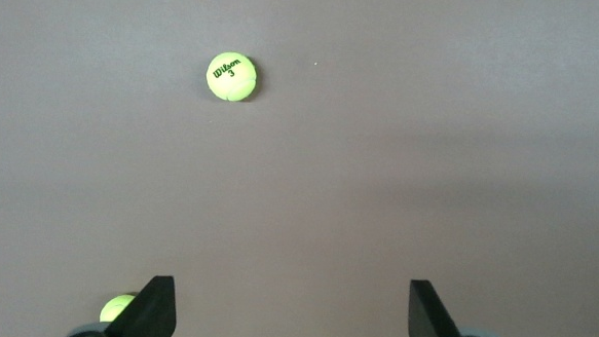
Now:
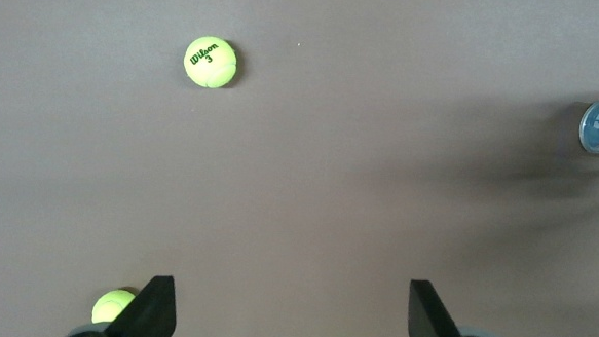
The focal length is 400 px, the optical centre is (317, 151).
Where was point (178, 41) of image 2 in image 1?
[200, 55]
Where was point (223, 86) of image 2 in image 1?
[242, 100]
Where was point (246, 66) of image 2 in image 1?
[264, 81]
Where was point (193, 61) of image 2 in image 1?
[216, 74]
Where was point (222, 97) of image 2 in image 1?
[240, 110]
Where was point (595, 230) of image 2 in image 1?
[594, 254]
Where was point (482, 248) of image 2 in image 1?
[484, 266]
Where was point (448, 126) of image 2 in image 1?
[455, 147]
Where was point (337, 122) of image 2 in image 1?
[349, 139]
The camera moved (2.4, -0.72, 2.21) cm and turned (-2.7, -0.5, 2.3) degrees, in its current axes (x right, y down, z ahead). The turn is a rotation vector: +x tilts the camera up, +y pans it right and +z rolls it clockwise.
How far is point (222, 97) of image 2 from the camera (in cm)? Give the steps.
Same point in image 1: (240, 110)
Lens distortion: small
Without the rotation = (240, 110) rotated by (2.7, 0.5, -2.3) degrees = (241, 94)
Disparity in x = 241 - 222 = 19 px
Pixels from centre = 241 - 317 = -76 px
Depth = (focal length * move right - pixels from centre * move ahead) / disparity = (400 * 2.4 - (-76) * 2.21) / 19 = (960 - (-167.96)) / 19 = 1127.96 / 19 = 59.4 cm
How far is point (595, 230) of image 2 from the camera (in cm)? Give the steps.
Same point in image 1: (594, 254)
Lens distortion: small
Without the rotation = (594, 254) rotated by (2.7, 0.5, -2.3) degrees = (600, 224)
Disparity in y = 224 - 230 = -6 px, too small to triangulate
Depth ≈ 63.2 cm
